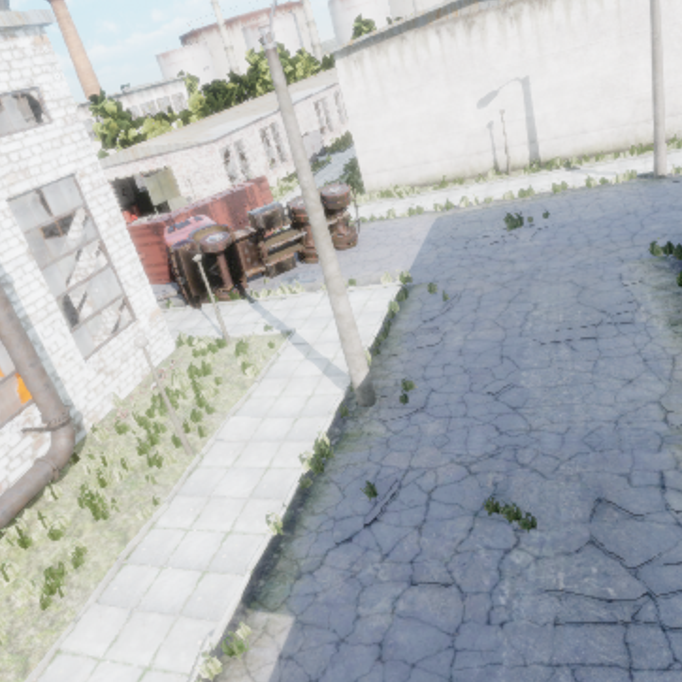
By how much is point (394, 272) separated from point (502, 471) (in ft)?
40.7

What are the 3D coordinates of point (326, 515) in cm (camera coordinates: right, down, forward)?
(-30, 351, 1230)

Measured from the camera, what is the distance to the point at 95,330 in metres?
22.5

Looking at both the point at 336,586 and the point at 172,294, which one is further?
the point at 172,294

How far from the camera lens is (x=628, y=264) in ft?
62.1

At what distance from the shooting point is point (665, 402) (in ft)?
41.6

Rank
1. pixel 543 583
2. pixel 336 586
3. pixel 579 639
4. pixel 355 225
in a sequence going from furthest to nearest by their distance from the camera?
pixel 355 225 > pixel 336 586 > pixel 543 583 > pixel 579 639

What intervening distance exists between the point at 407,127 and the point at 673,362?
22566 mm

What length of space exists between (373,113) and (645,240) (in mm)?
17546

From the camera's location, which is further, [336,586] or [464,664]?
[336,586]

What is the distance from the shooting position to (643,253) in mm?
19361

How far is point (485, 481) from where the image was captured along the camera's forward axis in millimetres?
12053

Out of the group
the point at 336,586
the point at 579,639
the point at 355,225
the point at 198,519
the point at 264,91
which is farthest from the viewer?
the point at 264,91

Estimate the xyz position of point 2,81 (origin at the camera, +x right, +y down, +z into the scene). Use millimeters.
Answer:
(-9180, -7039, 15930)

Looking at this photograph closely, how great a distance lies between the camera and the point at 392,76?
103 ft

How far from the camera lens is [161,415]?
17.7m

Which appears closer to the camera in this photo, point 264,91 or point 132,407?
point 132,407

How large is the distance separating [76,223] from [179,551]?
502 inches

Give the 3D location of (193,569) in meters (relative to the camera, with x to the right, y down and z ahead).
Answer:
(-2.91, 4.47, 11.85)

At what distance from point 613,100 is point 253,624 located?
28.9 meters

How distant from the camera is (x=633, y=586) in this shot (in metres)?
9.18

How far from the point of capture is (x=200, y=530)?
12825mm

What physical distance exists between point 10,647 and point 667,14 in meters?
32.9
